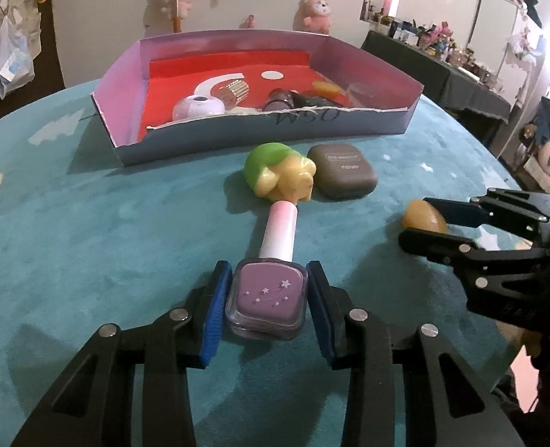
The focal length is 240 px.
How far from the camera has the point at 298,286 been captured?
105 mm

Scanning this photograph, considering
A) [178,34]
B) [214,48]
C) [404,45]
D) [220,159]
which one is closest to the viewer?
[220,159]

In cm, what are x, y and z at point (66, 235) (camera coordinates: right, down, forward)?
(-14.3, 1.1, 12.2)

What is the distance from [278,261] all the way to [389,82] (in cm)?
27.9

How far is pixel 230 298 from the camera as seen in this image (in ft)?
0.334

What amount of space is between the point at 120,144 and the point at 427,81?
130.2 centimetres

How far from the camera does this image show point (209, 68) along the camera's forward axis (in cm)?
29.4

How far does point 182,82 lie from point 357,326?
13.16 inches

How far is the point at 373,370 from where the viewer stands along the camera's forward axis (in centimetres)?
5.3

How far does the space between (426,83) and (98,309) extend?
1370mm

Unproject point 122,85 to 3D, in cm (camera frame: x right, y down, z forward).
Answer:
(-14.7, -13.0, 17.1)

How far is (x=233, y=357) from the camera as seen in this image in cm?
10.2

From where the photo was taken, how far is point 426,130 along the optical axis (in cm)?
27.9

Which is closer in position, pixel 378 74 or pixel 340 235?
pixel 340 235

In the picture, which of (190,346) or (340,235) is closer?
(190,346)

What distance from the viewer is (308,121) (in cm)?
18.7

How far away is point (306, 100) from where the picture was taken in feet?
0.757

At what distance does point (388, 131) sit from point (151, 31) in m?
1.246

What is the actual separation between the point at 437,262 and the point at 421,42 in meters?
1.789

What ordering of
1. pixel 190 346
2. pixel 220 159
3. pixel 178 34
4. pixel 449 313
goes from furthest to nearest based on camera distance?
pixel 178 34, pixel 220 159, pixel 449 313, pixel 190 346

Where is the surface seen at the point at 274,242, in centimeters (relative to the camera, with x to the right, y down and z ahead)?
(0.0, 1.0, 12.4)

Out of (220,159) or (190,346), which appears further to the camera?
(220,159)

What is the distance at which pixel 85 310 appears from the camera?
0.323 ft
